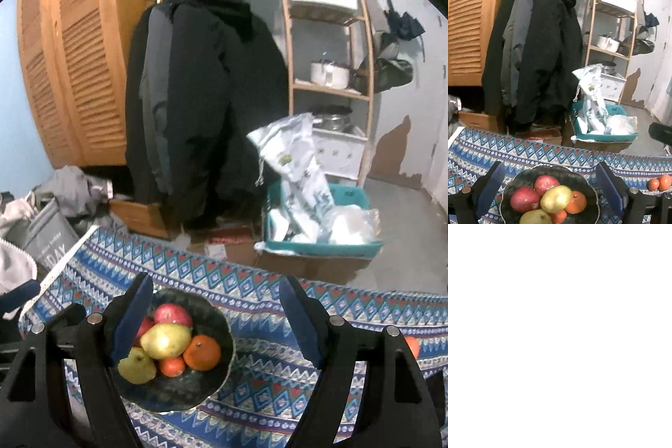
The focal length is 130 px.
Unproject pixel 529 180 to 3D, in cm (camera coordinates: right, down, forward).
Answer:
(-8.1, 18.6, 32.2)

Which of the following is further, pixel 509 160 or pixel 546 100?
pixel 546 100

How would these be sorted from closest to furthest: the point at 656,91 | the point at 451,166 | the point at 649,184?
the point at 451,166 → the point at 649,184 → the point at 656,91

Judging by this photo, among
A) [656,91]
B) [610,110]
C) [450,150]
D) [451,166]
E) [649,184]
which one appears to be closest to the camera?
[451,166]

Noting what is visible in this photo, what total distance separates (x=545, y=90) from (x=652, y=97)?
177.4 centimetres

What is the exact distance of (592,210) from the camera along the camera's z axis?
0.256m

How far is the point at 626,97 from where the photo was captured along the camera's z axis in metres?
1.743

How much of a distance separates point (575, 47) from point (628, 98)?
57.94 inches

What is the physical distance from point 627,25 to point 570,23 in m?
0.625

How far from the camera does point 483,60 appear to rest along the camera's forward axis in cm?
56.7

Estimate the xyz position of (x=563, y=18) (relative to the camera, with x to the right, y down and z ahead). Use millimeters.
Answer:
(27, -436, 511)

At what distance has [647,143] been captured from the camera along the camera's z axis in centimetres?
113.9

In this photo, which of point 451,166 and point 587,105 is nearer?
point 451,166

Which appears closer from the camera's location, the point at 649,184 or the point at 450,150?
the point at 450,150

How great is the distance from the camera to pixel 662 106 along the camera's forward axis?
1472 mm

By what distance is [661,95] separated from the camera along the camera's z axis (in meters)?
1.480

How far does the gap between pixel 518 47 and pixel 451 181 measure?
543 millimetres

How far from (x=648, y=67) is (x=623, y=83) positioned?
3.812 ft

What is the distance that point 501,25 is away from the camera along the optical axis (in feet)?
1.515

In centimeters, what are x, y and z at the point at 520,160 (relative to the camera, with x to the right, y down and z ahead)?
(-12.8, 15.5, 39.4)

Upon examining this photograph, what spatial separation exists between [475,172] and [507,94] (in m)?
0.380

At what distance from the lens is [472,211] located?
0.046 m

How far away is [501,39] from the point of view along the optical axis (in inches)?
18.90
